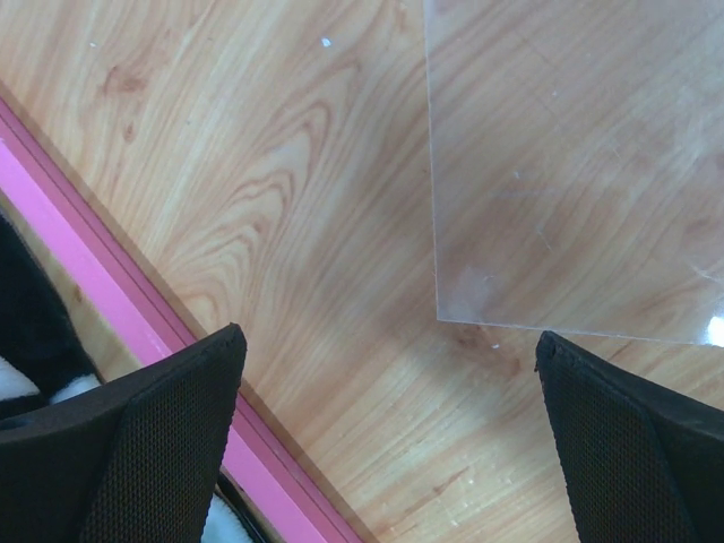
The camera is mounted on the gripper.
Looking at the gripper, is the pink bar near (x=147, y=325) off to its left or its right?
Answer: Left
